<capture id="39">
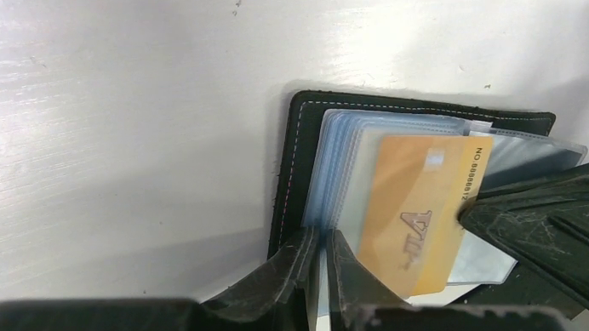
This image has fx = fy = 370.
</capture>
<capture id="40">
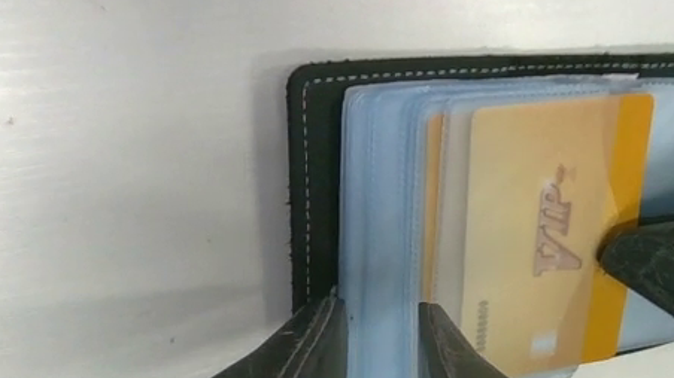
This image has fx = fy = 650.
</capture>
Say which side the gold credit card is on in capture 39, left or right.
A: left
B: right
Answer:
B
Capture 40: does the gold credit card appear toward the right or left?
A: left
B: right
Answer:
B
